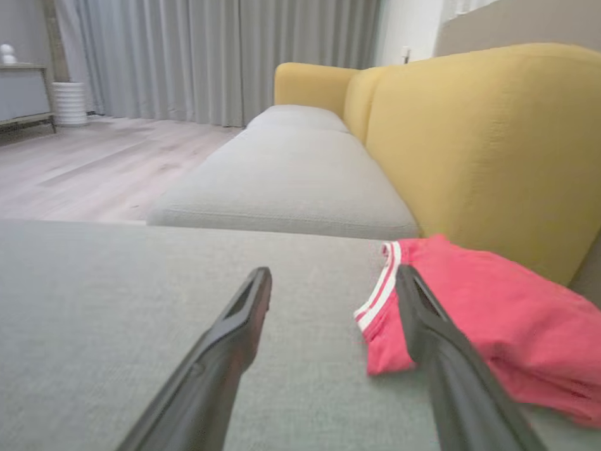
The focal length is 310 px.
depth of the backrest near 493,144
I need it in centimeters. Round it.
50
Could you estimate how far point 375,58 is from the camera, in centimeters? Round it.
320
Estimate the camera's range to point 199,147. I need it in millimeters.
2539
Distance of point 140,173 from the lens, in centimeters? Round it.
184
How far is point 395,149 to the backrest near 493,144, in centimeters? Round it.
51
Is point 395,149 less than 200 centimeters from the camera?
yes
